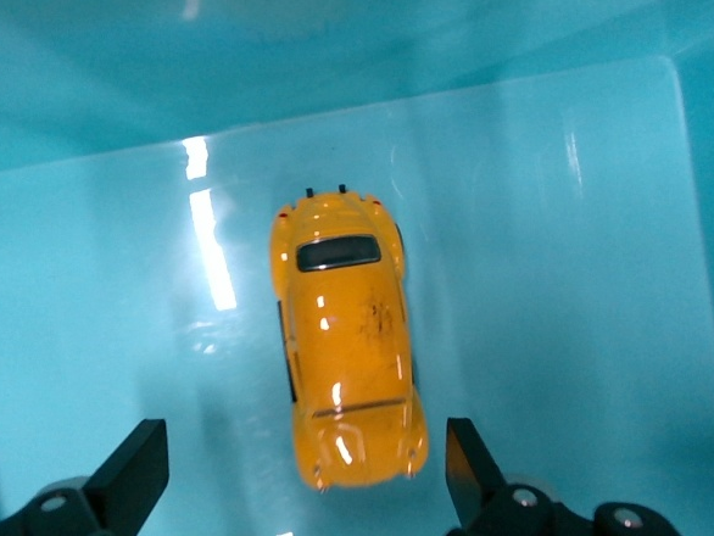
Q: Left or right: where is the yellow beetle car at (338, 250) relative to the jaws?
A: right
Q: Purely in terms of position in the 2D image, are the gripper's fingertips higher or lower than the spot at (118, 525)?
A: higher
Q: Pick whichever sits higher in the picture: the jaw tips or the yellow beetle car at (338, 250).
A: the yellow beetle car at (338, 250)
